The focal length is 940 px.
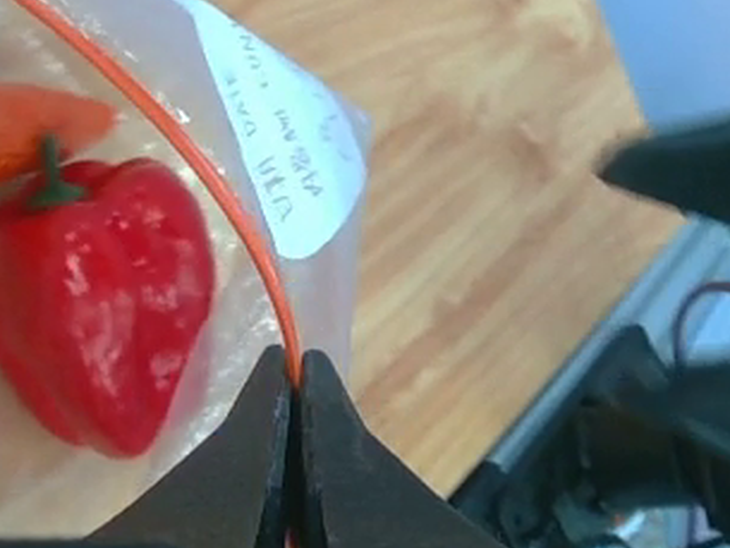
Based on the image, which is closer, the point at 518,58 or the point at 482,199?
the point at 482,199

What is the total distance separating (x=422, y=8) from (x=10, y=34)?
10.04 inches

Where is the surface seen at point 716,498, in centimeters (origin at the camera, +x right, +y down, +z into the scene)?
(16.6, 10.7, 45.6)

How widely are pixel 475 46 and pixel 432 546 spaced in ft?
1.773

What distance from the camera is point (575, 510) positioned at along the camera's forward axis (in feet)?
1.684

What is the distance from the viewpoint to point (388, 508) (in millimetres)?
85

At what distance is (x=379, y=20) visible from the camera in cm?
49.0

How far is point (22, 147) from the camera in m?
0.280

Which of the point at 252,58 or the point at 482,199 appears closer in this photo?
the point at 252,58

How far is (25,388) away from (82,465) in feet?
0.144

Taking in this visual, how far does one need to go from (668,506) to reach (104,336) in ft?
1.121

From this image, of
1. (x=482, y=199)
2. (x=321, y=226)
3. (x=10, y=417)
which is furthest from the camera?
(x=482, y=199)

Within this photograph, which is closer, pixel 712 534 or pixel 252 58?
pixel 252 58

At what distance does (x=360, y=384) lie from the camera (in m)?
0.429

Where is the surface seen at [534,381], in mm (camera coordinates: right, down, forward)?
(94, 60, 530)

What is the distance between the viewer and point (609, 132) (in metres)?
0.651

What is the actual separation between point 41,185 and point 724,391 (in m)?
0.206

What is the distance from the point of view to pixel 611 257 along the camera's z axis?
618 millimetres

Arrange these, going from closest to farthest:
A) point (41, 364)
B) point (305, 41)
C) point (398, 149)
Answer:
point (41, 364) → point (305, 41) → point (398, 149)

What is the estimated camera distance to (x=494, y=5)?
0.575 m

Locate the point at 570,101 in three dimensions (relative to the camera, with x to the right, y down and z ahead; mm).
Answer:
(134, -113, 620)

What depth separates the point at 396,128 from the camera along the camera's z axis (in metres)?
0.483

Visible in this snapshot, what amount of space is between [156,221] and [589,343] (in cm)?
35.7
